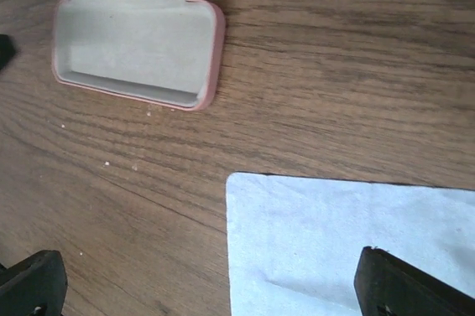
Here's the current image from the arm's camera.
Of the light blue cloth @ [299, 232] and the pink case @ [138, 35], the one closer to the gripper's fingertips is the light blue cloth.
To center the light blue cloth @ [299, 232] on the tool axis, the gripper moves 5.4 cm to the right and 5.7 cm down.
